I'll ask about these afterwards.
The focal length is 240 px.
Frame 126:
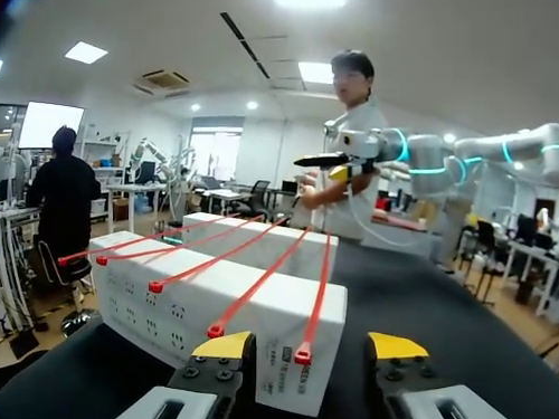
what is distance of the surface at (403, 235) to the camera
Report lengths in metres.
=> 1.67 m
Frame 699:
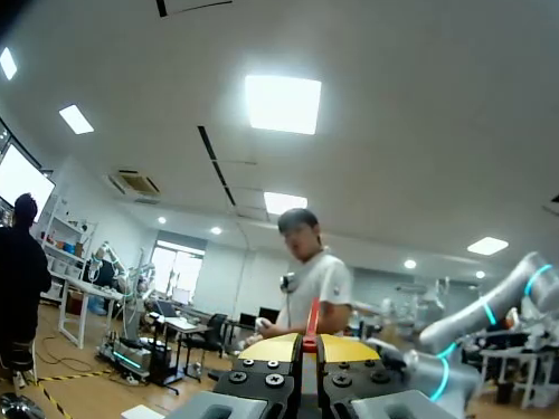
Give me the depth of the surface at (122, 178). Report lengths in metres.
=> 3.52 m
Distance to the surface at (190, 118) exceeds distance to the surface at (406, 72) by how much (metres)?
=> 0.87 m
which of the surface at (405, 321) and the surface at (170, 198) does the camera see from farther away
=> The surface at (170, 198)
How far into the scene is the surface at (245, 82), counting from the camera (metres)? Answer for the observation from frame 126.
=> 3.64 m
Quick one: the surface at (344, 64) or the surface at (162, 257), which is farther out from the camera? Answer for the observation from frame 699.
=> The surface at (162, 257)
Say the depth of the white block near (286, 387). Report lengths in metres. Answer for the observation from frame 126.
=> 0.15 m
